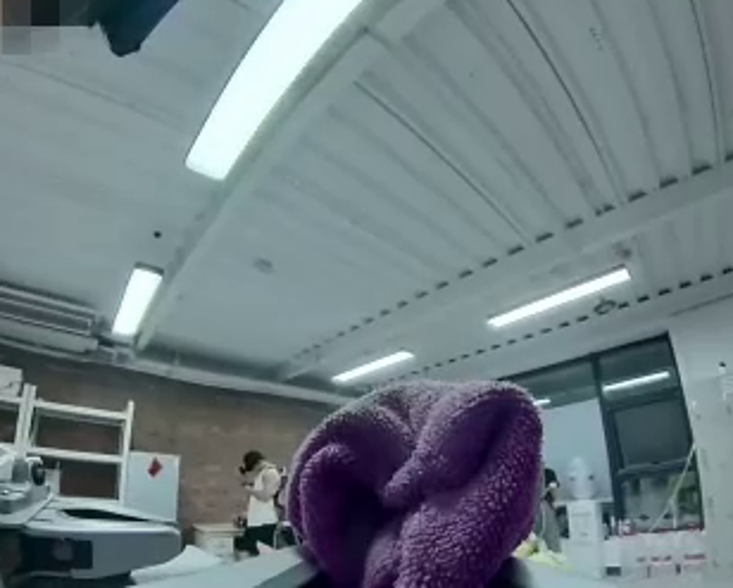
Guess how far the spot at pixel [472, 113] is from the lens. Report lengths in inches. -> It's 69.7 in away.
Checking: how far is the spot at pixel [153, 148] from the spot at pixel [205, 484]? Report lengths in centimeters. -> Roughly 376.3 cm.
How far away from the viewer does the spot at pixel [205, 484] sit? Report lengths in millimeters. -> I'd say 3819 mm.
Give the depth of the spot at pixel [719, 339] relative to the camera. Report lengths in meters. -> About 2.763 m from the camera.
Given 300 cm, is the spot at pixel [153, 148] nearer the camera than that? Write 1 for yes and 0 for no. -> 1
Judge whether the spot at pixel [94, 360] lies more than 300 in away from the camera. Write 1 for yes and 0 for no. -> 0
